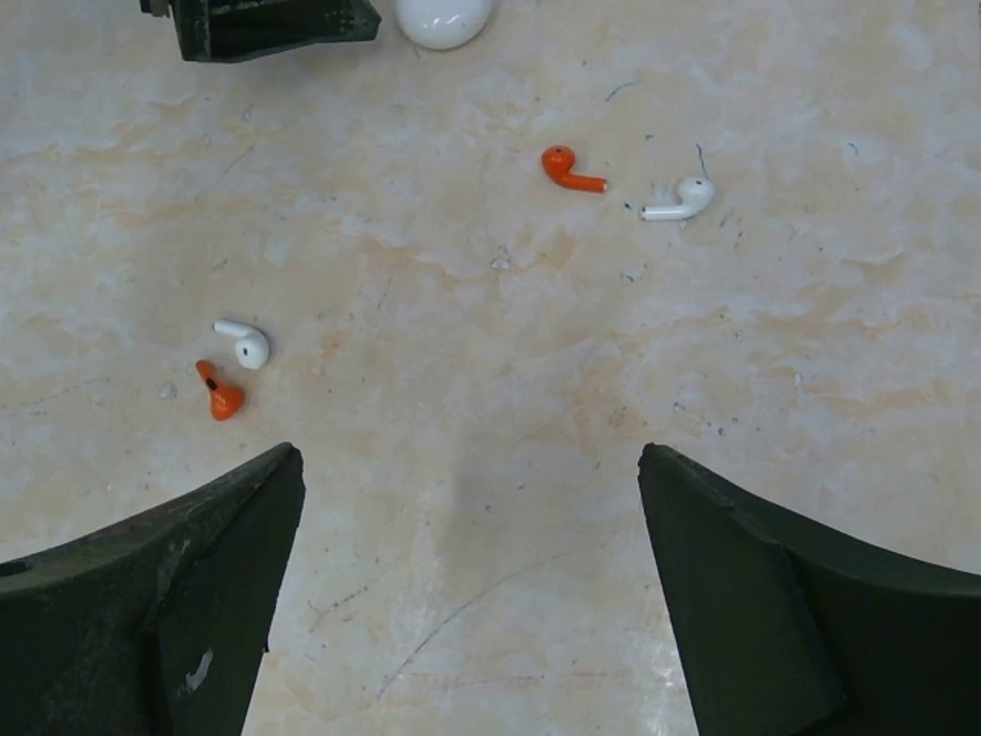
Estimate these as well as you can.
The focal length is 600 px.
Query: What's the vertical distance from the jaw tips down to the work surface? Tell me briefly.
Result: The tool tip's height over the work surface is 11.7 centimetres.
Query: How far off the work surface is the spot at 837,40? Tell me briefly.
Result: Measured up from the work surface, the spot at 837,40 is at 0.0 centimetres.
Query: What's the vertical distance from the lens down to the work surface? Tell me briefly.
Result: The camera is 26.6 centimetres above the work surface.
